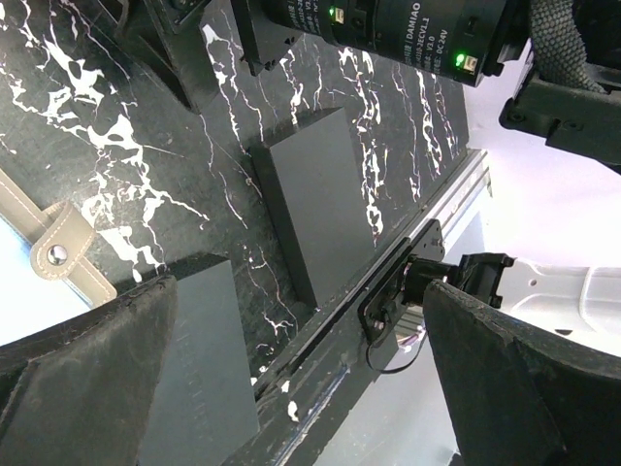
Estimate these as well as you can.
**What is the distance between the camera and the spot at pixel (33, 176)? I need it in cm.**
22.8

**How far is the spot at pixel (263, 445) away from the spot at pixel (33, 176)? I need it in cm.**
31.2

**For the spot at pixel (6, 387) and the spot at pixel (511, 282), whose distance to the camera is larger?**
spot at pixel (511, 282)

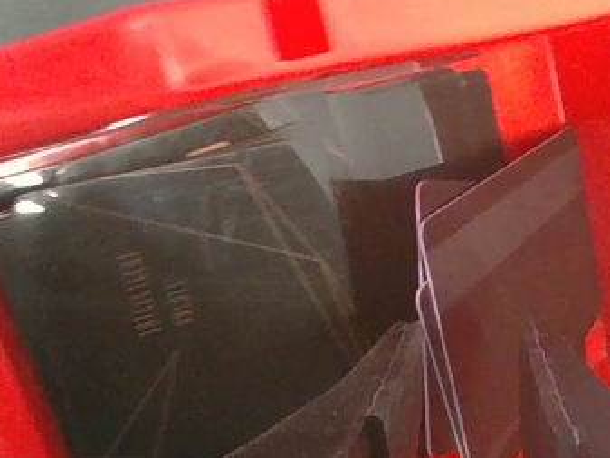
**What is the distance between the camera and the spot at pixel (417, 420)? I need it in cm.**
14.3

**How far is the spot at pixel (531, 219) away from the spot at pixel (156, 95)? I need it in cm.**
12.2

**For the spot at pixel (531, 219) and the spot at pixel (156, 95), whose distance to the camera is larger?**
spot at pixel (531, 219)

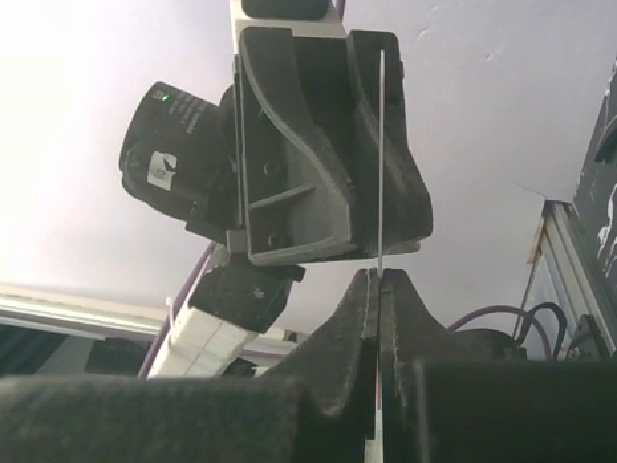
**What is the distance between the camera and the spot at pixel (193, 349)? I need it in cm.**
44.0

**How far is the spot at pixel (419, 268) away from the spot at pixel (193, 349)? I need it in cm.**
42.9

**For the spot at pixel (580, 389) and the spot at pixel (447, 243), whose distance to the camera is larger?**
spot at pixel (447, 243)

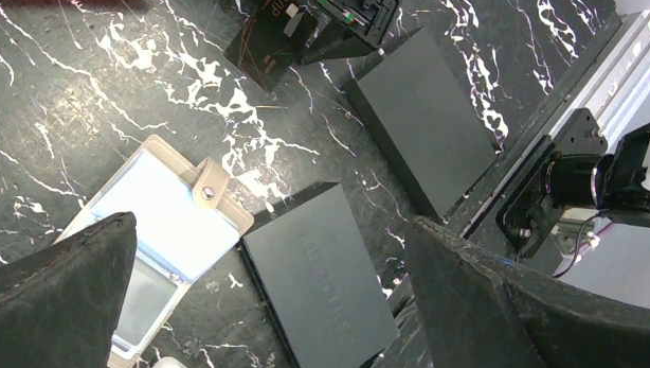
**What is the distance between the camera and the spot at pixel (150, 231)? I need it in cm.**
32.1

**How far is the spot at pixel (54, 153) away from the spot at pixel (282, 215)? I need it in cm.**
17.9

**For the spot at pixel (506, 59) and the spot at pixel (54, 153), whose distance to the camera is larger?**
spot at pixel (506, 59)

